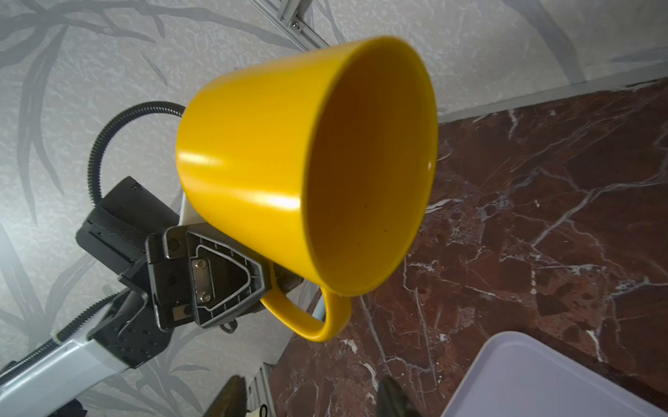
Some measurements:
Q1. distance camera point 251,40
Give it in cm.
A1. About 66 centimeters.

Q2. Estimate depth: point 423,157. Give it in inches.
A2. About 5 inches.

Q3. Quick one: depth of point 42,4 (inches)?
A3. About 20 inches from the camera.

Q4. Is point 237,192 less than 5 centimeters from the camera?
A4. nope

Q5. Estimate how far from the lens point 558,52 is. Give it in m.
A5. I'd estimate 0.44 meters.

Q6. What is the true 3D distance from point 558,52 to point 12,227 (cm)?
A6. Approximately 100 centimeters.

